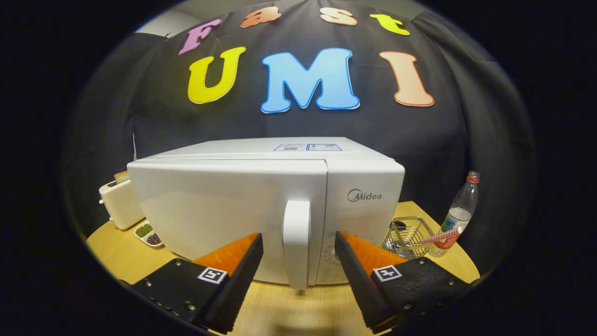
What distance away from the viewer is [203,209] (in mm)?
144

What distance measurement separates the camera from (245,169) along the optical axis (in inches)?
4.90

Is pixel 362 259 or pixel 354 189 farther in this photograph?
pixel 354 189

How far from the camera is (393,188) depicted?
0.372 ft

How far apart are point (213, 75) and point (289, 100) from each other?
0.403 metres

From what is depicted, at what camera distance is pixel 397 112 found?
16.90 inches

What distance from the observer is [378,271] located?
6.5cm

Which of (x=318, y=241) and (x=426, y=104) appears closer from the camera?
(x=318, y=241)

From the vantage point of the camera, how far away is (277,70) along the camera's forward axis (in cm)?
50.7

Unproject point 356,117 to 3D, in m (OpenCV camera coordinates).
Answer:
(0.190, -0.190, 0.485)

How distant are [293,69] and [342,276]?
2.219 ft

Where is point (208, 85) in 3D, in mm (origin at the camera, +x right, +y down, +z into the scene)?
(-401, -419, 545)

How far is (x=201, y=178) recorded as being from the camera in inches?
5.16

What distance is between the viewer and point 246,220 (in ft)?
0.462

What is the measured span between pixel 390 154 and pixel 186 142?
2.690ft

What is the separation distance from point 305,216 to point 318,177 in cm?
3.5

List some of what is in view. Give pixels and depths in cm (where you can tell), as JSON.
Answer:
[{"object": "two-part dish", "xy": [148, 233]}, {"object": "wire basket", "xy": [407, 236]}, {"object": "plastic bottle", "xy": [458, 213]}, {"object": "round wooden table", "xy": [286, 313]}, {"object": "white microwave", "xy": [257, 209], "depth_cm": 13.5}, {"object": "toaster", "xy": [120, 202]}]
